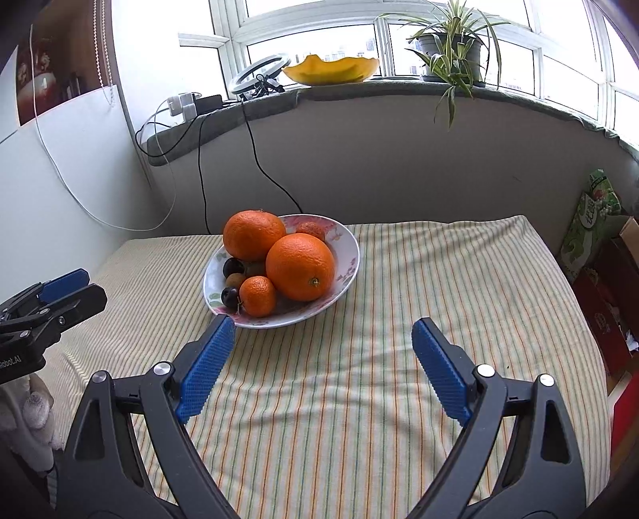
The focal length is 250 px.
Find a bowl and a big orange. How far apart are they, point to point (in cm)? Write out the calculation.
Bowl: at (314, 71), depth ≈ 34.6 cm
Big orange: at (300, 264), depth ≈ 20.5 cm
Difference in the image plane ≈ 32.8 cm
Depth difference = 34.6 - 20.5 = 14.1 cm
Total distance = √(difference in the image plane² + depth difference²) = √(32.8² + 14.1²) = 35.7 cm
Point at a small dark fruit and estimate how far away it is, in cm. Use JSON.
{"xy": [234, 265], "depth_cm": 26.6}
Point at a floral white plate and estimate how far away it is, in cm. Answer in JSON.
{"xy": [340, 240], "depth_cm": 28.1}
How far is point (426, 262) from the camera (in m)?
0.263
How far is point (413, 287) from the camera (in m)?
0.243
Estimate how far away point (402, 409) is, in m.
0.148
